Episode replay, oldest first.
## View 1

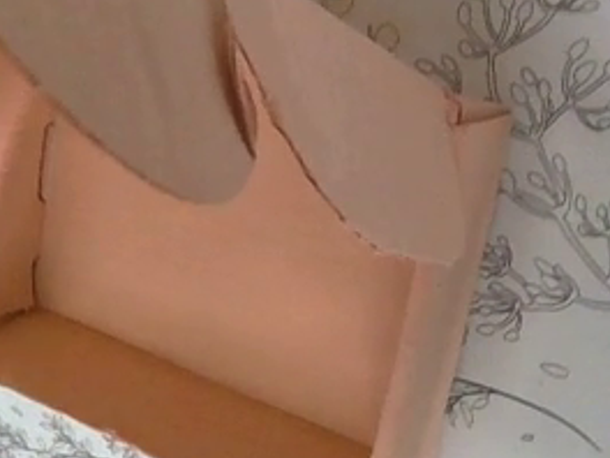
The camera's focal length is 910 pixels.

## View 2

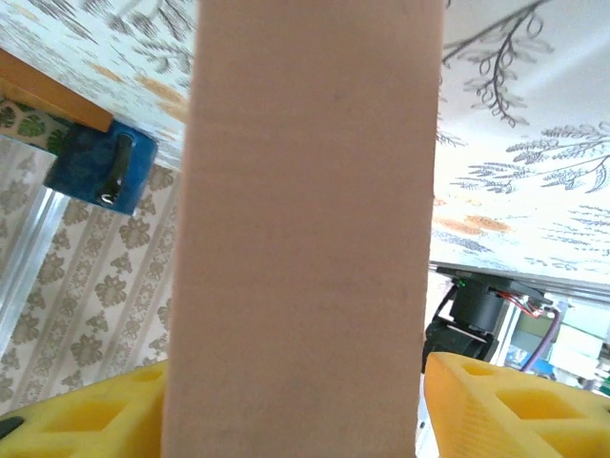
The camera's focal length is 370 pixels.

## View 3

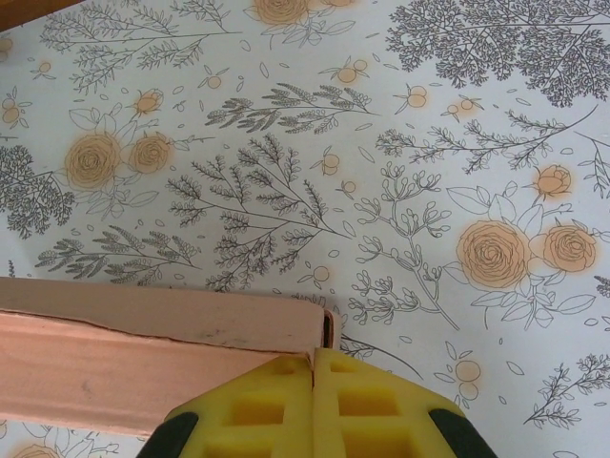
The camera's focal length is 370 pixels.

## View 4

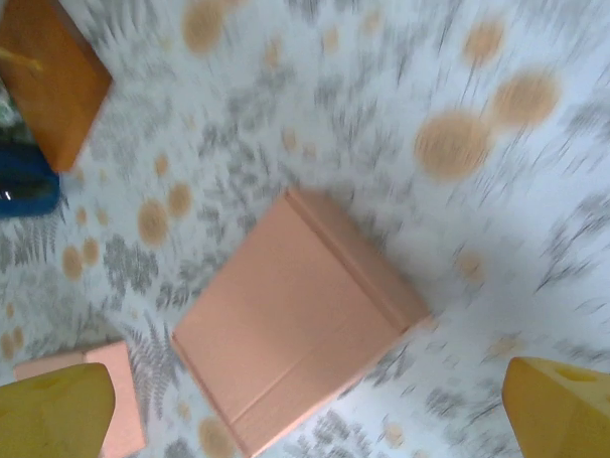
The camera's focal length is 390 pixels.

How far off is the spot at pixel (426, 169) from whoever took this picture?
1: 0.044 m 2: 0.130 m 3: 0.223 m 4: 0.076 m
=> 3
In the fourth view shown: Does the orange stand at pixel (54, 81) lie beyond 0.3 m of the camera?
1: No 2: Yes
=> 2
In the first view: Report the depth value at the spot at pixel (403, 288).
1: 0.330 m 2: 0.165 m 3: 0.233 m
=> 3
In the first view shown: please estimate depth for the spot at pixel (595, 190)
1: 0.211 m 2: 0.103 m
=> 1
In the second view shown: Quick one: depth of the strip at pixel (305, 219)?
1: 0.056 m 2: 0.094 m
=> 1
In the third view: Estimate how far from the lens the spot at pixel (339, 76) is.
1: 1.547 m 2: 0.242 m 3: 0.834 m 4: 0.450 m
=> 2
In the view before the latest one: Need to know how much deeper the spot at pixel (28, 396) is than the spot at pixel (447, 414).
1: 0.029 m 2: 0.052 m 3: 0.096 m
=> 2
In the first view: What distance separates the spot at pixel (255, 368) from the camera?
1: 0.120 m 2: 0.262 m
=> 2
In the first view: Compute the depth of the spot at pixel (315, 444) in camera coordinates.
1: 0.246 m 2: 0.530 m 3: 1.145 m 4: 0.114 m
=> 1
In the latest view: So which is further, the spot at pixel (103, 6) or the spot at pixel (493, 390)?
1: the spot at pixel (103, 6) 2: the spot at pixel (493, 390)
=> 1
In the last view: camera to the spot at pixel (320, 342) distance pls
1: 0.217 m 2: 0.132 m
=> 1
